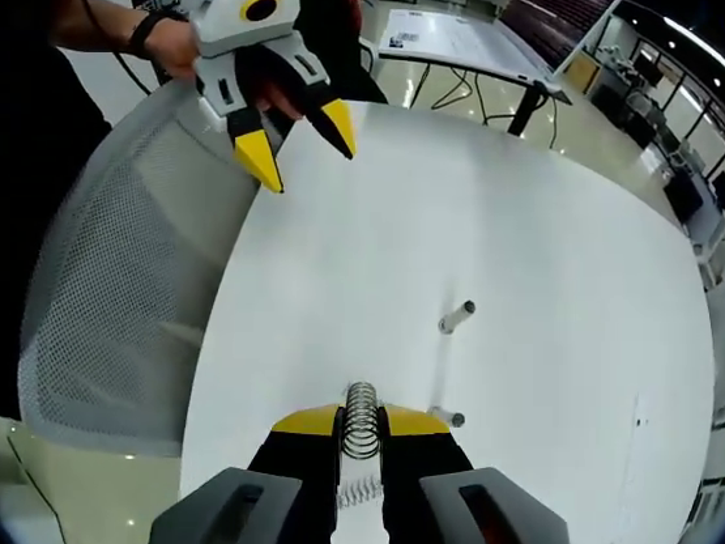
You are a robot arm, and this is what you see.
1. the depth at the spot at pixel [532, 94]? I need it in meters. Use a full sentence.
The estimated depth of the spot at pixel [532, 94] from the camera is 0.419 meters.
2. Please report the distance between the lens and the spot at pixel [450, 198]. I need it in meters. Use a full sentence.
From the lens, the spot at pixel [450, 198] is about 0.329 meters away.
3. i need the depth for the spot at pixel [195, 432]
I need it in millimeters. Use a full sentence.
The distance between the lens and the spot at pixel [195, 432] is 197 millimeters.
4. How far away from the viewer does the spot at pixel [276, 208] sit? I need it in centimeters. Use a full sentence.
The spot at pixel [276, 208] lies at roughly 30.9 centimeters from the camera.
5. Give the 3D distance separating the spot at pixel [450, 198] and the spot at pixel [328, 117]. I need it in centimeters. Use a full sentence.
Measured point to point, the spot at pixel [450, 198] and the spot at pixel [328, 117] are 20.0 centimeters apart.
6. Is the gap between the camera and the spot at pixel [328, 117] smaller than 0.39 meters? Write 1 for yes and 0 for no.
1
